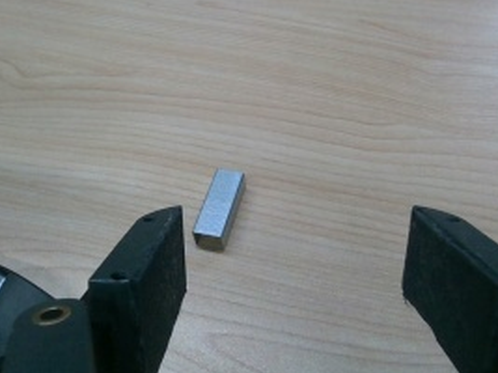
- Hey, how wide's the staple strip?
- Approx. 1.4 cm
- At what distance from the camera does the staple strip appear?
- Approx. 17.0 cm
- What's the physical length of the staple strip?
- Approx. 3.7 cm
